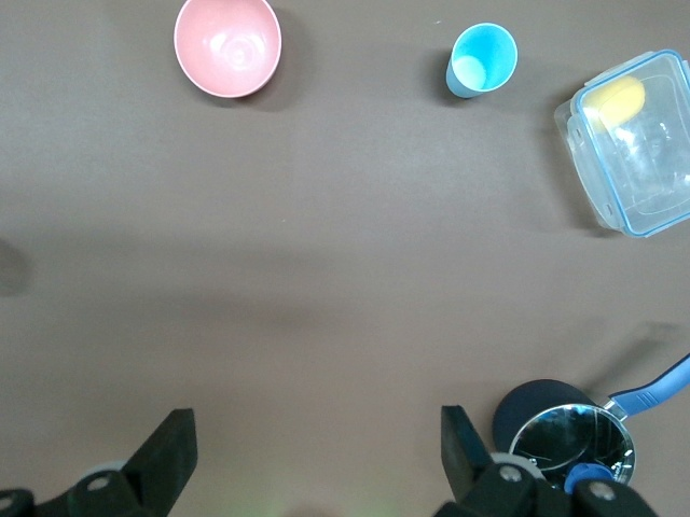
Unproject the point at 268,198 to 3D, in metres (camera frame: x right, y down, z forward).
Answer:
(-0.112, -0.088, 0.596)

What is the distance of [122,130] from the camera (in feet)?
1.921

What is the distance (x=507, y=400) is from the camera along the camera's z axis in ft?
2.049

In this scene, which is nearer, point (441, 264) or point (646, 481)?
point (441, 264)

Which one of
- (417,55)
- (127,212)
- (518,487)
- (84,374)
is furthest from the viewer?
(84,374)

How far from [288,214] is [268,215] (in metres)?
0.028

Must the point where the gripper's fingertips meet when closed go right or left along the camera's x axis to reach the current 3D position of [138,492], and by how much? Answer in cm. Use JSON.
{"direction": "left", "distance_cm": 4.5}

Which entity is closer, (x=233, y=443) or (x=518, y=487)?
(x=518, y=487)

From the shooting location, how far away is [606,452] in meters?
0.597

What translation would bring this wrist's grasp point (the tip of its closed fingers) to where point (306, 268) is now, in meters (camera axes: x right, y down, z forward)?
(-0.049, -0.047, 0.446)

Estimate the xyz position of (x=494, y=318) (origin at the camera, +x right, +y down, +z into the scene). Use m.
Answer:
(0.216, 0.086, 0.615)

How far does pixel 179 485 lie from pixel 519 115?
58.8 cm

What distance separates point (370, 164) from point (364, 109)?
0.245ft

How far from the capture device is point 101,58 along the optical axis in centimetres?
57.0

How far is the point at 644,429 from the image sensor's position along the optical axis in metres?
0.634

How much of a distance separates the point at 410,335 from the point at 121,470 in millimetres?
536

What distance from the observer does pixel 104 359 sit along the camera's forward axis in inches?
25.29

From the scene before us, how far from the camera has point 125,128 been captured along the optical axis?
585 millimetres

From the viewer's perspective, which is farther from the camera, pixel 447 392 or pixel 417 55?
pixel 447 392

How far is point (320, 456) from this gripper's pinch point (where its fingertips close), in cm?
55.6

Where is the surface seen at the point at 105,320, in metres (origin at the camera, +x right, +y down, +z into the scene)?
(-0.370, 0.092, 0.632)

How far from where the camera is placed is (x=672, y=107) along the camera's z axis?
1.667ft

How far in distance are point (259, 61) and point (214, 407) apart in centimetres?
51.3

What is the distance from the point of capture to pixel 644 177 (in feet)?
1.718

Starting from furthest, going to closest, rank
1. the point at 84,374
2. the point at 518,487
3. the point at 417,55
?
the point at 84,374
the point at 417,55
the point at 518,487

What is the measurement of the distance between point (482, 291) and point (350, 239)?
0.206m

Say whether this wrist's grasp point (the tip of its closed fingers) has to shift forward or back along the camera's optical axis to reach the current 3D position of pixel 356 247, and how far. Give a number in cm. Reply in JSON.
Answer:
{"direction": "forward", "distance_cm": 44.0}
